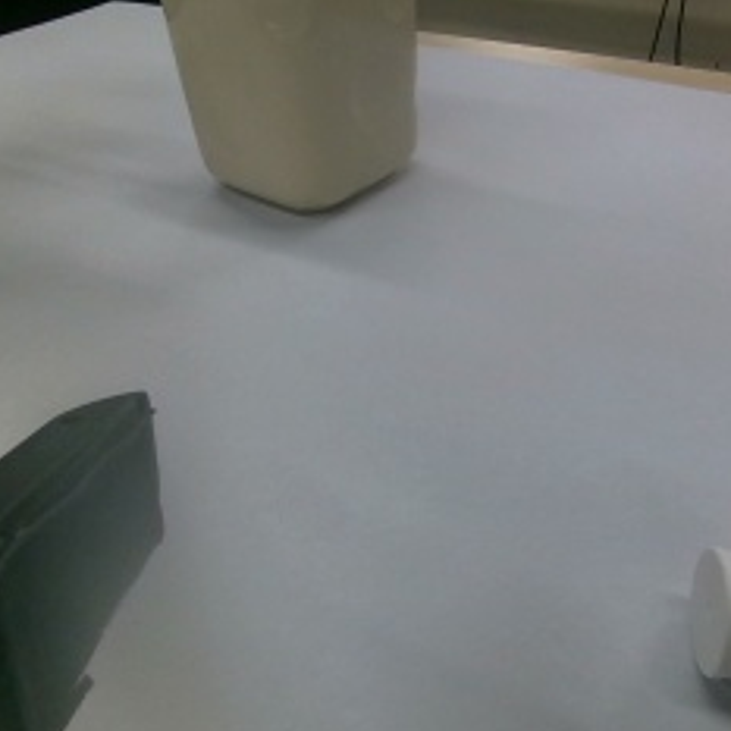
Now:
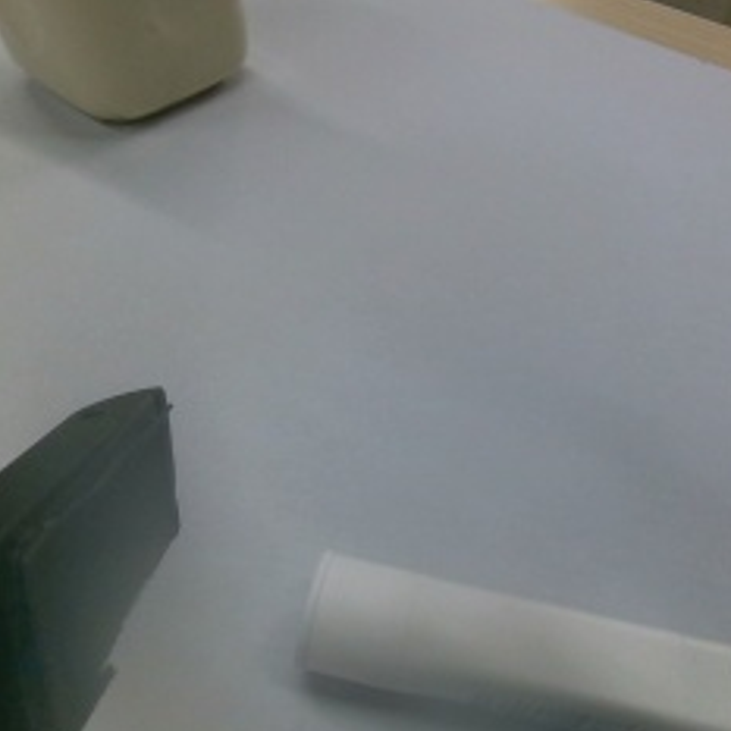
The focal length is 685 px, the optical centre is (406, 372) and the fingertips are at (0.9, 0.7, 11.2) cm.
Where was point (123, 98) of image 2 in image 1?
[321, 187]
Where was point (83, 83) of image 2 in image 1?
[286, 176]
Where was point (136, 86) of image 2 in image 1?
[333, 175]
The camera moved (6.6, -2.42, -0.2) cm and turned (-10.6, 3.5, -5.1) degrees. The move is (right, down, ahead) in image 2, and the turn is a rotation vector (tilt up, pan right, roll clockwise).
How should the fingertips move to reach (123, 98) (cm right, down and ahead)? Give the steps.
In image 1: (321, 187)
Lens distortion: small
With the camera's turn undone = (321, 187) rotated by (10.6, -3.5, 5.1) degrees = (294, 30)
Parallax in x = 294 - 123 = 171 px
Pixels from centre = 294 - 406 = -112 px
Depth = (focal length × move right - pixels from centre × move ahead) / parallax = (685 × 6.6 - (-112) × (-0.2)) / 171 = (4521 - 22.4) / 171 = 4498.6 / 171 = 26.3 cm
Right of the camera ≈ -11.0 cm
Down from the camera ≈ -10.6 cm
Offset = (right, down, depth) - fingertips = (-11.0, -10.6, 26.3) - (0.9, 0.7, 11.2) = (-11.9, -11.3, 15.1) cm
If I closed now, would that point be between the fingertips? no
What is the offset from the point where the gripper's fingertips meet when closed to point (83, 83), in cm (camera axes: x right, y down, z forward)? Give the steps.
In image 1: (286, 176)
Lens distortion: small
With the camera's turn undone = (286, 176) rotated by (10.6, -3.5, 5.1) degrees = (257, 13)
Parallax in x = 257 - 83 = 174 px
Pixels from centre = 257 - 406 = -149 px
Depth = (focal length × move right - pixels from centre × move ahead) / parallax = (685 × 6.6 - (-149) × (-0.2)) / 174 = (4521 - 29.8) / 174 = 4491.2 / 174 = 25.8 cm
Right of the camera ≈ -12.3 cm
Down from the camera ≈ -11.0 cm
Offset = (right, down, depth) - fingertips = (-12.3, -11.0, 25.8) - (0.9, 0.7, 11.2) = (-13.2, -11.7, 14.6) cm
If I closed now, would that point be between the fingertips? no
